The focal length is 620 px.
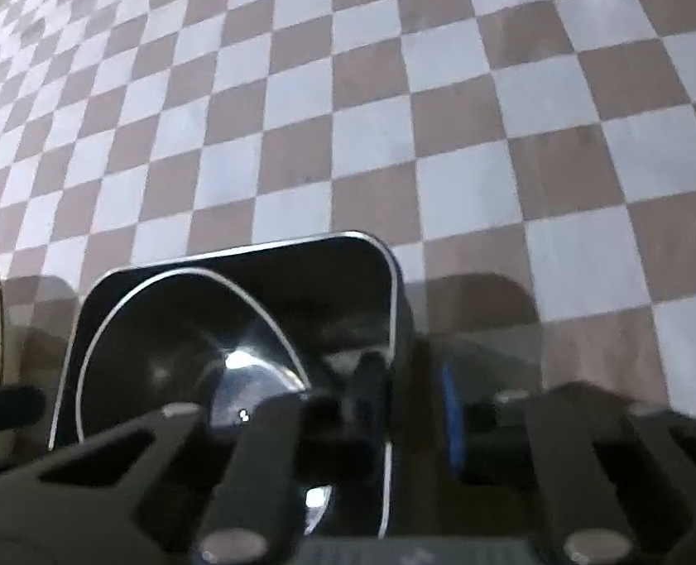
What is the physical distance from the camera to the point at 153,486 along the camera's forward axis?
0.235 ft

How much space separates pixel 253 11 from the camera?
362mm

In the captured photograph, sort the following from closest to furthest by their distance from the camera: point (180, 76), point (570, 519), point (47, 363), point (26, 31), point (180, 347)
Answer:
1. point (570, 519)
2. point (180, 347)
3. point (47, 363)
4. point (180, 76)
5. point (26, 31)

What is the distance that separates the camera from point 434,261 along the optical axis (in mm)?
231

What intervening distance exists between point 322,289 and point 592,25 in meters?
0.174

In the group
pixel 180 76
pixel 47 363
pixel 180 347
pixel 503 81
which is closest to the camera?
pixel 180 347

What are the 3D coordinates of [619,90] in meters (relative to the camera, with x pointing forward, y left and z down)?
(0.227, -0.111, -0.078)

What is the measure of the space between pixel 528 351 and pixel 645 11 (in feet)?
0.549

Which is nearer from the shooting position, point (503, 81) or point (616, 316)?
point (616, 316)

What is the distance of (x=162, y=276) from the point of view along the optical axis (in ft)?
0.650

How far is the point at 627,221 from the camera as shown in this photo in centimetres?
20.3

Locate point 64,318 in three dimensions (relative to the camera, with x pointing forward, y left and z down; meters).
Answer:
(0.310, 0.154, 0.022)

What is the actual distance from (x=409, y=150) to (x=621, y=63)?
100mm

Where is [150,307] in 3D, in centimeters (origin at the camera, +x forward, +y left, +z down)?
(20.5, 6.8, 0.9)

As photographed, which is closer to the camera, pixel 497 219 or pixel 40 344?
pixel 497 219

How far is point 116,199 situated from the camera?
334 millimetres

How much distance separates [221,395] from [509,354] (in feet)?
0.335

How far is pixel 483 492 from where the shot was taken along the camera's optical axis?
0.184 meters

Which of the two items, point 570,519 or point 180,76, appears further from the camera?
point 180,76

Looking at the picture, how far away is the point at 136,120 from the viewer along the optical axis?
1.186ft

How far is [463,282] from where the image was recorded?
222 mm

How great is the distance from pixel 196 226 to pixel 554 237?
6.67 inches
